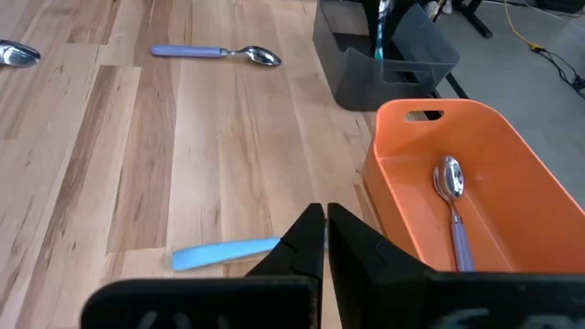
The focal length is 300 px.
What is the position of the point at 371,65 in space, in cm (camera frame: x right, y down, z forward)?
(8.0, -10.7, 32.0)

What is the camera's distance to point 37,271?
21.0 centimetres

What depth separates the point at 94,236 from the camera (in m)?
0.231

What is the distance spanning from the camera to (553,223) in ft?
0.823

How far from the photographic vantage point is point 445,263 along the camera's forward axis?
27.1 centimetres

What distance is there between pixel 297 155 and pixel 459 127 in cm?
17.5

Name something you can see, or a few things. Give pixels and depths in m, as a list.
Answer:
- light-blue handle [224,254]: 0.232 m

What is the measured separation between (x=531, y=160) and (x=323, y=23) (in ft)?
0.961

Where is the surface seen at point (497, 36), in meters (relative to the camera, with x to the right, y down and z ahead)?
(1.815, -1.168, 2.668)

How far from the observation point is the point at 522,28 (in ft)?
9.355

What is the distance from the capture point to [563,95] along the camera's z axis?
7.383ft

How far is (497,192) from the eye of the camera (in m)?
0.297

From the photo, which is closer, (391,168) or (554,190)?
(554,190)

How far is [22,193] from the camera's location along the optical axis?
24.0 cm

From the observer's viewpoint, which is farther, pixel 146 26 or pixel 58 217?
pixel 146 26

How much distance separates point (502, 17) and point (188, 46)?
3.592 m

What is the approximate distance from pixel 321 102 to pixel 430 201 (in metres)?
0.174

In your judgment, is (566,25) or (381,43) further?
(566,25)
